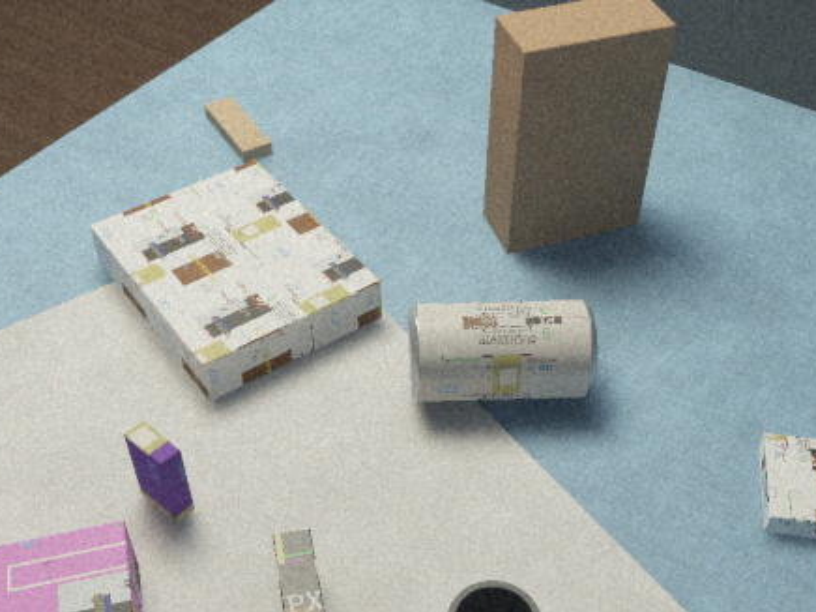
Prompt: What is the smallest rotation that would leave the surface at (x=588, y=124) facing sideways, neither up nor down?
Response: 0 deg

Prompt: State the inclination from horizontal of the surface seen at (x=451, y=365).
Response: 60 deg

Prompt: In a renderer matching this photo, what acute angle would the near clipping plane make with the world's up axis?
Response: 44 deg

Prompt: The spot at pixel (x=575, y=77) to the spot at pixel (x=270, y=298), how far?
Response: 26.3cm

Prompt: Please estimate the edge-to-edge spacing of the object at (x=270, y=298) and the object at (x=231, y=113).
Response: 4.7cm

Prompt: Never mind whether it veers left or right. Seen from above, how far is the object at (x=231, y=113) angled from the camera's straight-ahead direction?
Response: 31 deg

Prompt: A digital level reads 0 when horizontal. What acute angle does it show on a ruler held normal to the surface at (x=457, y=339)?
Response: 60 deg

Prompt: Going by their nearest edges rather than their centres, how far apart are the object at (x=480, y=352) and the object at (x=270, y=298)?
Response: 4.2cm

